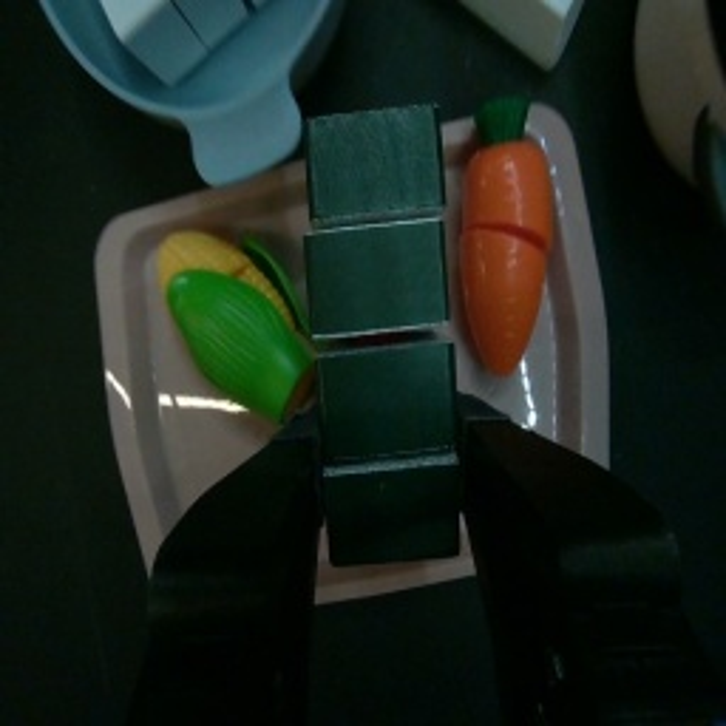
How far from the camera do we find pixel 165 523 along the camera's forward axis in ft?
0.68

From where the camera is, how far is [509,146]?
6.71 inches

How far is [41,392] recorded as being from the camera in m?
0.22

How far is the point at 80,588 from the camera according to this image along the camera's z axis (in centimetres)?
22.2

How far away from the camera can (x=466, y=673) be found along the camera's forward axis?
0.22 m

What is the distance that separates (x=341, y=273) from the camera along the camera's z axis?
112mm

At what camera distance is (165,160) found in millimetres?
209

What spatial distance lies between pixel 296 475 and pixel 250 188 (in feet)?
0.42

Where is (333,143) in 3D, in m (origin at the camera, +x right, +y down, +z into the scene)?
(-0.008, -0.042, 0.114)

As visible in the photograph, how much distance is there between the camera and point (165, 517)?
20.9cm

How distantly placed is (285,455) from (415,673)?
6.19 inches

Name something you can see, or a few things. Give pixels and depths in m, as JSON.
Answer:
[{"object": "green sushi roll", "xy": [245, 330], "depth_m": 0.170}, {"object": "tray", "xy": [171, 455], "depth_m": 0.214}, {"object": "carrot", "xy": [506, 242], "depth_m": 0.171}]

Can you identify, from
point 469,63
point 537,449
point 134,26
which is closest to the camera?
point 537,449

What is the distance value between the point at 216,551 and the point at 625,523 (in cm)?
6.8

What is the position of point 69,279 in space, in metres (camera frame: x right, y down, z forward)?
(-0.144, -0.030, 0.214)

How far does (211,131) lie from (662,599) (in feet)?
0.51

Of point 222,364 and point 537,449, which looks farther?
point 222,364

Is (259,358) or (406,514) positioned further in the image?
(259,358)
